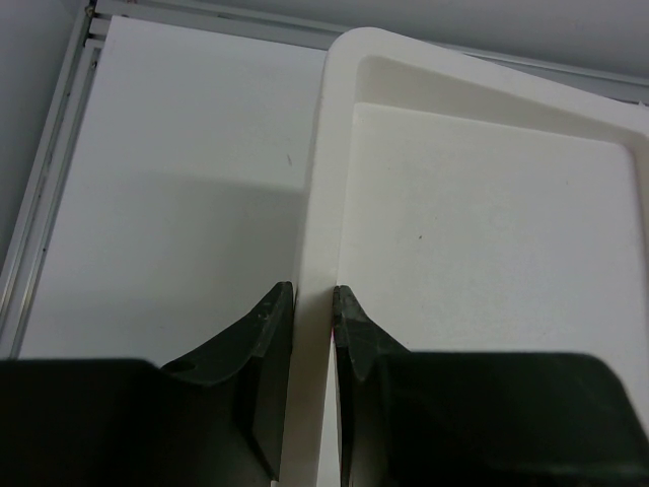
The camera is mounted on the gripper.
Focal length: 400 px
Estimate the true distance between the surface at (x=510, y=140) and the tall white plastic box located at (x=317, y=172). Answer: Approx. 11.8 cm
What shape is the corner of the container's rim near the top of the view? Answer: It is smoothly rounded.
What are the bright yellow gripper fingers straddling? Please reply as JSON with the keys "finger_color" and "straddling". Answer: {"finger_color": "black, not bright yellow", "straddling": "the wall of a white container"}
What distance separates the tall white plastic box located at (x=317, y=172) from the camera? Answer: Approx. 16.4 cm
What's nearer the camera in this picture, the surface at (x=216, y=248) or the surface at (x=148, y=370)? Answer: The surface at (x=148, y=370)
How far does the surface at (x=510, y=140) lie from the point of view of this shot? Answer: Approx. 21.4 cm
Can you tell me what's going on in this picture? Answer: A pair of dark gripper fingers is positioned on either side of the wall of a pale, open container, which sits over a white surface with metal rails along its edges.
